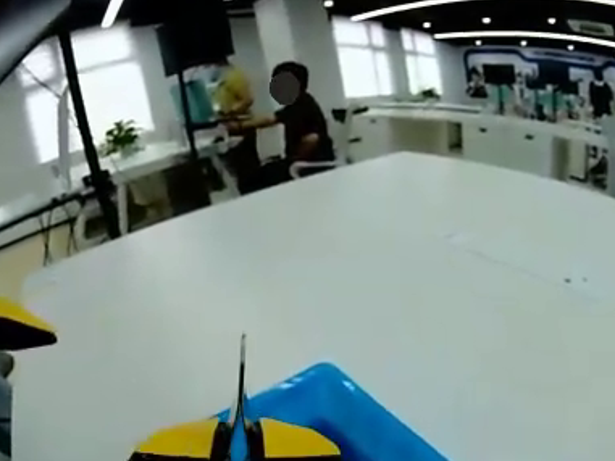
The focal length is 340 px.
Weighing the spot at pixel (456,57) against the spot at pixel (396,294) for camera distance, the nearer is the spot at pixel (396,294).
The estimated distance from the spot at pixel (456,57) to the spot at pixel (66,55) is 7703 mm.
From the look of it, the spot at pixel (239,18) is 4152 mm from the camera.
The z-distance from the camera to the spot at pixel (507,99) is 4445 mm.
